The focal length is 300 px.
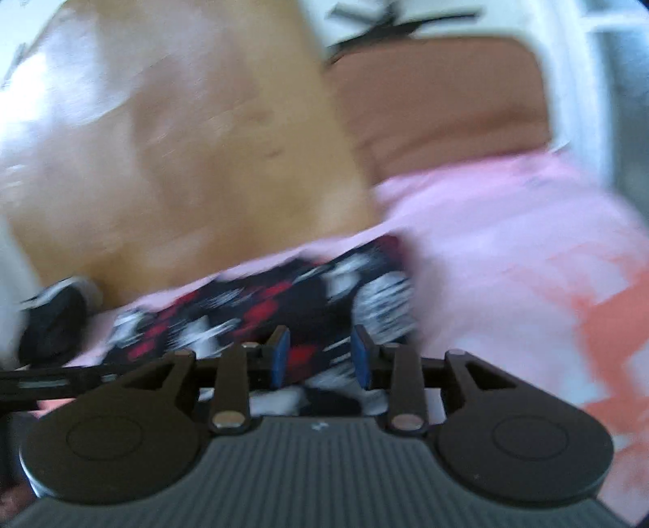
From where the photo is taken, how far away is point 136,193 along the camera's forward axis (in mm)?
349

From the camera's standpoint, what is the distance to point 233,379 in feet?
0.239

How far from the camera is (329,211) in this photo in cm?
36.3

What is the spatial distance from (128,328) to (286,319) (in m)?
0.245

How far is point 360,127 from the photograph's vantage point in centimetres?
34.9

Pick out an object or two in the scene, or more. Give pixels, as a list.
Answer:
- sweater (284, 308)

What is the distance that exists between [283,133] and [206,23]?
0.571 feet

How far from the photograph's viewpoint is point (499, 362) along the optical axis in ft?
0.437

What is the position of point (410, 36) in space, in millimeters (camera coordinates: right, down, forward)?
(113, -298, 293)

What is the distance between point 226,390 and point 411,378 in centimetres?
4.8

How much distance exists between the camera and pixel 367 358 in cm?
9.6

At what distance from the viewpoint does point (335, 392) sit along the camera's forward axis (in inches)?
6.28

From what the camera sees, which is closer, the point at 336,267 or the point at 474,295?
the point at 474,295

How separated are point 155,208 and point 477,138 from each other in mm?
445

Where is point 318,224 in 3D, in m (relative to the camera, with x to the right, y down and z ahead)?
(-0.006, -0.054, 0.372)

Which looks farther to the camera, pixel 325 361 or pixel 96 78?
pixel 96 78

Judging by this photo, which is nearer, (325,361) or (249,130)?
(325,361)

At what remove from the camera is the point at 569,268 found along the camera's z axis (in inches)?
6.28
